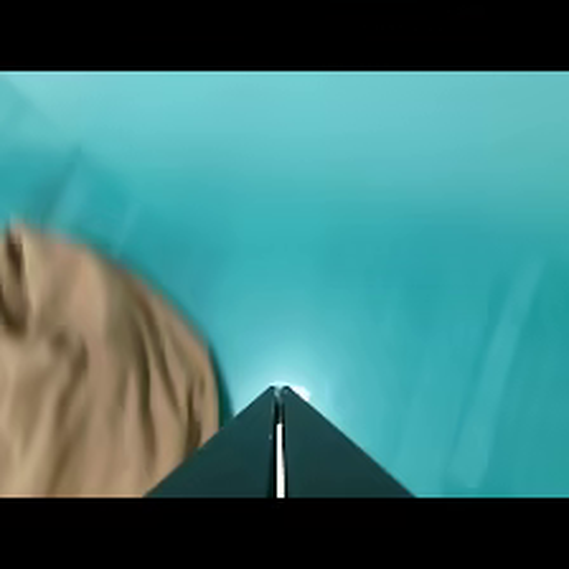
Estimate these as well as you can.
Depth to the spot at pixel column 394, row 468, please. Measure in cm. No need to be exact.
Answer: 43 centimeters
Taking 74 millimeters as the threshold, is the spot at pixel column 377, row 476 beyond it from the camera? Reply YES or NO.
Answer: YES
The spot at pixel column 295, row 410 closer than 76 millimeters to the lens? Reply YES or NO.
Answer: NO
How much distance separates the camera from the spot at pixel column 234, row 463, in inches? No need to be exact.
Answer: 5 inches
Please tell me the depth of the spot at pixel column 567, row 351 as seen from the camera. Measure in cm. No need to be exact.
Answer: 41 centimeters
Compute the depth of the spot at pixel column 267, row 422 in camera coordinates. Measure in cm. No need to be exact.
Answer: 14 centimeters
